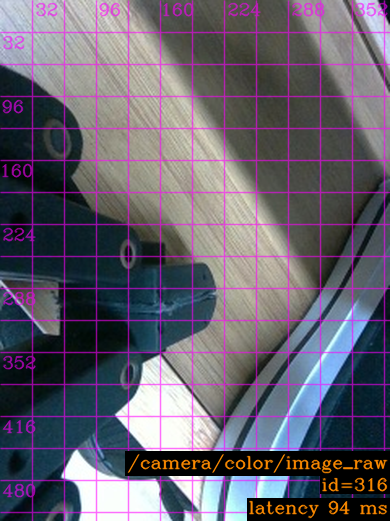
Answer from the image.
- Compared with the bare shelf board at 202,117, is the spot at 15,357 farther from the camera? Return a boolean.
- False
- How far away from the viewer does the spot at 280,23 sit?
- About 151 mm
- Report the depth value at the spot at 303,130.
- About 151 mm
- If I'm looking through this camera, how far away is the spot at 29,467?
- About 48 mm
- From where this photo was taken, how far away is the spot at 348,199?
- About 161 mm
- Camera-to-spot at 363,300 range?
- About 126 mm
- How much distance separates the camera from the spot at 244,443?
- About 110 mm
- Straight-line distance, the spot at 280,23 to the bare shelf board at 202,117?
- About 67 mm
